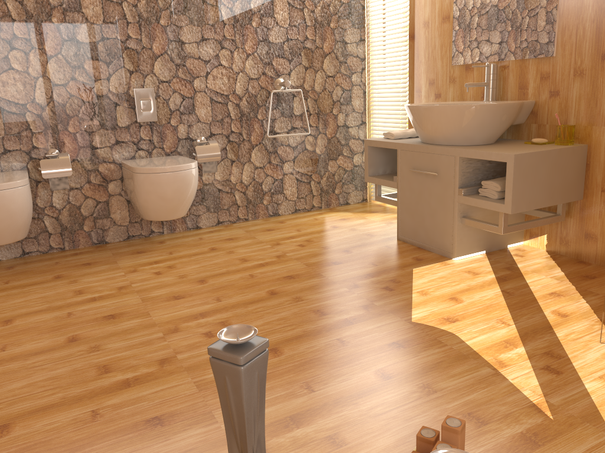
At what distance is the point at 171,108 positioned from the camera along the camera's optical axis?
328cm

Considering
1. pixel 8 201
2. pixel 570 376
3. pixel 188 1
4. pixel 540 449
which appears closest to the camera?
pixel 540 449

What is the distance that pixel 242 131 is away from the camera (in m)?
3.53

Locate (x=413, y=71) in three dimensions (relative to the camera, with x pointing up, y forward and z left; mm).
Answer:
(1028, 3472, -738)

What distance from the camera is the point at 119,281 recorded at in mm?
2601

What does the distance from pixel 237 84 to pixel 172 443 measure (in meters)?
2.57

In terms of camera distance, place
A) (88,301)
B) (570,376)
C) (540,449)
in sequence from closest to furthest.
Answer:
(540,449), (570,376), (88,301)

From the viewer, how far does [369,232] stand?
3272mm

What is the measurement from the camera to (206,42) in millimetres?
3297

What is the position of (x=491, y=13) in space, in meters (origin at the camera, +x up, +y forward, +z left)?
(1.16, 2.85, -1.03)

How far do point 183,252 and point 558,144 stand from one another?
206cm

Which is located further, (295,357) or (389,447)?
(295,357)

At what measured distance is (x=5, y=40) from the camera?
2800 millimetres

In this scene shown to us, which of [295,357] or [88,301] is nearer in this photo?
[295,357]

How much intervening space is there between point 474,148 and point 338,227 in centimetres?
116

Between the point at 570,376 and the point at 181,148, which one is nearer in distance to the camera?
the point at 570,376

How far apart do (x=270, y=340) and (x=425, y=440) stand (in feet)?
2.60

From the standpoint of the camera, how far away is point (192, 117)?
3353 mm

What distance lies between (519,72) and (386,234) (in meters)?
1.16

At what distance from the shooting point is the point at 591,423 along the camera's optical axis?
1369 mm

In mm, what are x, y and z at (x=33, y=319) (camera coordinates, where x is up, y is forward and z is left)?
(-390, 2180, 1117)

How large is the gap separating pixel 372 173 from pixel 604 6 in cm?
146

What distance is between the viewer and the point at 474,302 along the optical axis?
2.16m
